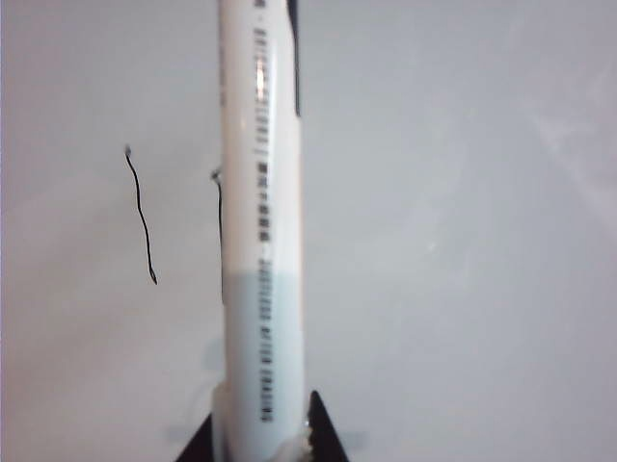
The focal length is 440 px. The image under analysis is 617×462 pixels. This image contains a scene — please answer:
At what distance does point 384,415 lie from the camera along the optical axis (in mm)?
416

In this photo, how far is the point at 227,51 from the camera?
73 millimetres

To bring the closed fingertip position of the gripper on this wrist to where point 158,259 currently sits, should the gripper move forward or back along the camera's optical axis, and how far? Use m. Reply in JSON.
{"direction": "forward", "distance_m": 0.294}

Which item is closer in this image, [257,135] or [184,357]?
[257,135]

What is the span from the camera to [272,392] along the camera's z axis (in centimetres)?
7.8

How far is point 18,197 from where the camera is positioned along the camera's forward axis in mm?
395

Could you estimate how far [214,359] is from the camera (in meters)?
0.44

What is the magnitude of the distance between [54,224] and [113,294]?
0.08 m

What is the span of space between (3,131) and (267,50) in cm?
38.5

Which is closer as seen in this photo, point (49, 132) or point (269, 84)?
point (269, 84)

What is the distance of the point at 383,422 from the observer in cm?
42.1

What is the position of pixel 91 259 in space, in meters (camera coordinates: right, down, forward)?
(-0.208, 0.028, 0.411)

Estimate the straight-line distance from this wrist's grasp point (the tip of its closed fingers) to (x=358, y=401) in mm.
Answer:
349

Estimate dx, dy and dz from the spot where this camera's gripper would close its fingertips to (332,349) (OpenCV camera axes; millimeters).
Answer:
(25, 71, 297)

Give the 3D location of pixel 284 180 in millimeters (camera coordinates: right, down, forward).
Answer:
(-5, -9, 77)

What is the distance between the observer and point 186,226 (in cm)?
36.5

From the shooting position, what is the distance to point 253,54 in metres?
0.07

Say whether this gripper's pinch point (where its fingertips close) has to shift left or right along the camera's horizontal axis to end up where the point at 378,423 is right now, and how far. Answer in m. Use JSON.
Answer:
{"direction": "right", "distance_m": 0.071}

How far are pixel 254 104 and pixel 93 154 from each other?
32.7cm

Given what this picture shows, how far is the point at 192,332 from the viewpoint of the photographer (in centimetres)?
42.6

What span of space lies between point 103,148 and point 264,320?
0.32 m

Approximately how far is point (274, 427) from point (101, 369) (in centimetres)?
48.3

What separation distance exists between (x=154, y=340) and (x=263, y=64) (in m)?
0.42

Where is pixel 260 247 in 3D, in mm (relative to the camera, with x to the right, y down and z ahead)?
(-9, 3, 75)

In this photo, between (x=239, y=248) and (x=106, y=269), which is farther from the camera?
(x=106, y=269)
